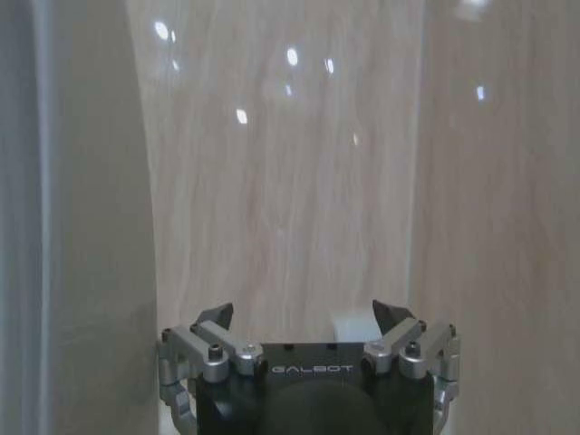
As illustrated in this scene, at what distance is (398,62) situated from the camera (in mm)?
467

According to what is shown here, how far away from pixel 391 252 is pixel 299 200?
0.15 m

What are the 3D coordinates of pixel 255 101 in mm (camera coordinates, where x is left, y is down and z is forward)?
(56, -131, 427)

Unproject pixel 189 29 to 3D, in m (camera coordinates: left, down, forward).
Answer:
(0.150, -0.208, 0.424)

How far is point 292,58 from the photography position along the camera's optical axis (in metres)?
0.44

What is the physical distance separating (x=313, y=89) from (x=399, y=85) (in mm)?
140

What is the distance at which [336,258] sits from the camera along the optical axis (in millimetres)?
431

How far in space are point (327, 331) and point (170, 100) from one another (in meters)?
0.33

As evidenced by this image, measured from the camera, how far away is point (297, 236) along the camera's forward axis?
42.3cm

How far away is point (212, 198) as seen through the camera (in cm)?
40.9

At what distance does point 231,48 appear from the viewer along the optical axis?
0.43 metres

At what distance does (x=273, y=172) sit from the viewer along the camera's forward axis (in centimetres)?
42.4

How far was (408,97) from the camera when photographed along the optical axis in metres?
0.47

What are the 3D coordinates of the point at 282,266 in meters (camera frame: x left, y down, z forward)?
(0.016, 0.048, 0.415)

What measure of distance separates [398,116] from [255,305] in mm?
307

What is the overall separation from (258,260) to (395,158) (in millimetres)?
240

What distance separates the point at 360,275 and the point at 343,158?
13.3cm

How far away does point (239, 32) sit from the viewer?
0.43 m
